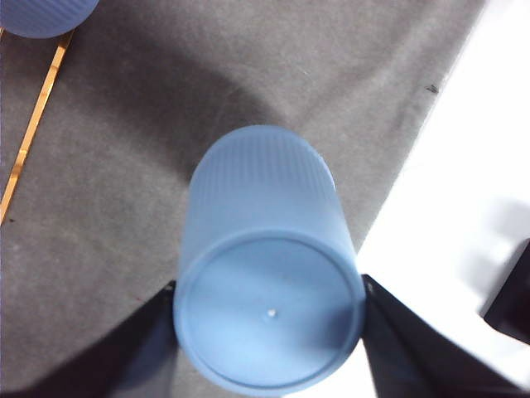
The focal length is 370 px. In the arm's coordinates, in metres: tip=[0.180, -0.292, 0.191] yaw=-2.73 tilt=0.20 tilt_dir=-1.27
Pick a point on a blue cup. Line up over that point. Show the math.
Blue cup: at (269, 307)
Where the gripper would land: (274, 289)
Error right in the image ≈ -0.001 m
Error up in the image ≈ 0.002 m
Image right, in the arm's axes = (cos(yaw), sin(yaw)) = (cos(-2.73), sin(-2.73)) = (-0.916, -0.400)
Image up, in the arm's axes = (-sin(yaw), cos(yaw)) = (0.400, -0.916)
Move = error right × image right + error up × image up = -0.001 × (-0.916, -0.400) + 0.002 × (0.400, -0.916) = (0.002, -0.001) m
Target = tip + move = (0.180, -0.292) + (0.002, -0.001) = (0.182, -0.293) m
Distance to move = √(0.002² + (-0.001)²) = 0.002 m
Lined up to begin with (within 0.02 m)? 0.002 < 0.02, so yes
